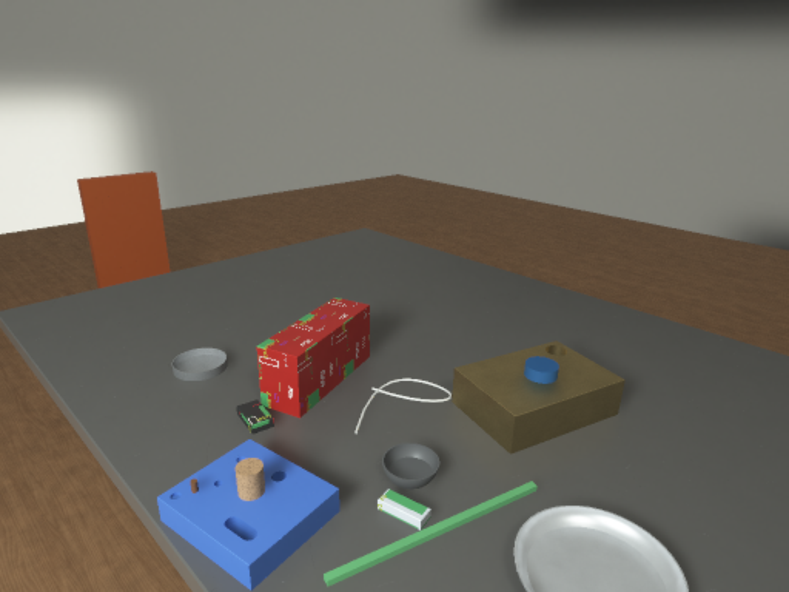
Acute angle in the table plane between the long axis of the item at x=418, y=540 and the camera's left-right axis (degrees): 30 deg
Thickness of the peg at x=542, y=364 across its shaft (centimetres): 4.4 centimeters
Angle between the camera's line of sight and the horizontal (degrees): 22 deg
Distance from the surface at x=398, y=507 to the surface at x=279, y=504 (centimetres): 11.9 centimeters
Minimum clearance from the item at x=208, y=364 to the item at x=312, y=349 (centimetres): 10.8 centimeters
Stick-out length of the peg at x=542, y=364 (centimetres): 1.6 centimeters
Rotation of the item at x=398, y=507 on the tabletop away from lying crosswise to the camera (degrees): 33 deg
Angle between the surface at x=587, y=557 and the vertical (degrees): 90 deg
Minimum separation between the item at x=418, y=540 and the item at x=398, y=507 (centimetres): 0.5 centimeters
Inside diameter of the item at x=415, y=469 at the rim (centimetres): 6.2 centimeters
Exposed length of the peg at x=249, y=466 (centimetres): 3.1 centimeters
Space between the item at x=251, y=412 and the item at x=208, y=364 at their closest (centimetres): 11.1 centimeters
